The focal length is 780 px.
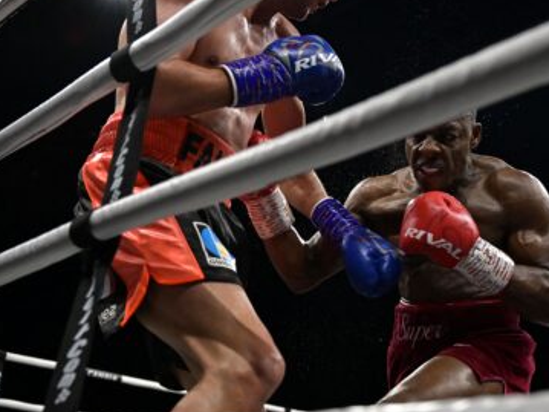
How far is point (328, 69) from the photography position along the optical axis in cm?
125

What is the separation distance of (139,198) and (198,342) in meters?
0.39

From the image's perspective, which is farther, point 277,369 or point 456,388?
point 456,388

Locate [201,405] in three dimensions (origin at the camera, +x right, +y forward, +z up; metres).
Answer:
(-0.10, 1.06, -0.27)

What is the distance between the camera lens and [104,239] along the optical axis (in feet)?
2.86

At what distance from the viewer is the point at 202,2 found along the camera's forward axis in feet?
2.70

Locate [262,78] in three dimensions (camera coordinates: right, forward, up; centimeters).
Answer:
(-2, 118, 19)

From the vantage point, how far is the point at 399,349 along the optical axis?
6.56 feet

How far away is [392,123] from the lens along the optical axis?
581 millimetres

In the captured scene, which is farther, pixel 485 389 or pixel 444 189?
pixel 444 189

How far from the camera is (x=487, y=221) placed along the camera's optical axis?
6.52ft

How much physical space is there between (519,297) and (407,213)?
0.34m

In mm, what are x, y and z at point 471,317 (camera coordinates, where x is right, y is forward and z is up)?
(485, 1885, -275)

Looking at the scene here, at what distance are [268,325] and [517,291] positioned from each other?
180 inches

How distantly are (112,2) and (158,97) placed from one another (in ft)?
12.7

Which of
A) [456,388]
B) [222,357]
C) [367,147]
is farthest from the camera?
[456,388]

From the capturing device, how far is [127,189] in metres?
0.95

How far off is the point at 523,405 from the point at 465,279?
150 cm

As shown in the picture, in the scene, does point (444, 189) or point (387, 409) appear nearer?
point (387, 409)

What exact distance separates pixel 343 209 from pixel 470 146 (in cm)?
68

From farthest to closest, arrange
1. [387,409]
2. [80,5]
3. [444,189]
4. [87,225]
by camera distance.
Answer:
[80,5], [444,189], [87,225], [387,409]

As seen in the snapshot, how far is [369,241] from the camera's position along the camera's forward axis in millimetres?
1420

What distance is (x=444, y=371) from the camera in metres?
1.75
